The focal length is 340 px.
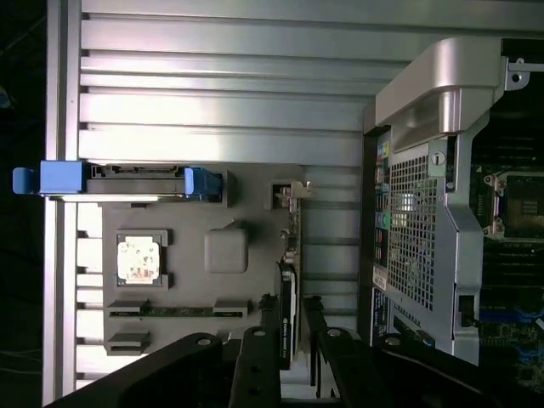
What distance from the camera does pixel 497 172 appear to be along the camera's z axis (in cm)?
35.4

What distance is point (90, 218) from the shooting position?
37.0 centimetres

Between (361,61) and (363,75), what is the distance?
15 millimetres

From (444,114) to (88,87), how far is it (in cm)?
36.0

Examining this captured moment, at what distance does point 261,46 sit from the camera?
1.203 feet

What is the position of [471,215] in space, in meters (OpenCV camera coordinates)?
(0.129, 0.005, 0.213)

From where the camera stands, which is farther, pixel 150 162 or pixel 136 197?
pixel 150 162

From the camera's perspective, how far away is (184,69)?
0.368 metres

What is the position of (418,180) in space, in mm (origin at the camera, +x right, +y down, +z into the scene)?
(114, -21, 259)

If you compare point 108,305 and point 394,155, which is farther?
point 108,305

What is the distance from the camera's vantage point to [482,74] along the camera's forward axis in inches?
7.93

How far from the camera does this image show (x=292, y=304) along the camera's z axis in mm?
291

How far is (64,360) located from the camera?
14.77 inches

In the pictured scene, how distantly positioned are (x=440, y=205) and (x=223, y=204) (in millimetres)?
191

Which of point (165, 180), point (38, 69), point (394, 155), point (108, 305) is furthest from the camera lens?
point (38, 69)

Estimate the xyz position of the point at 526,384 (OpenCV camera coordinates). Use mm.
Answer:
(279, 193, 362)

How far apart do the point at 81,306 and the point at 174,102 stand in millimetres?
253

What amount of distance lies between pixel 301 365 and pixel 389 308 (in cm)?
11.8

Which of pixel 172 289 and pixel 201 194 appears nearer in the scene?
pixel 201 194

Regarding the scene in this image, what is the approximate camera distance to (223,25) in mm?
366

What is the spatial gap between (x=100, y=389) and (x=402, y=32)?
0.415 metres

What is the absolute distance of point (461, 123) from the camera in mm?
206

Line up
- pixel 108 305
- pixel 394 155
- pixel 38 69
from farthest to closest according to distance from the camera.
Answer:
pixel 38 69 → pixel 108 305 → pixel 394 155
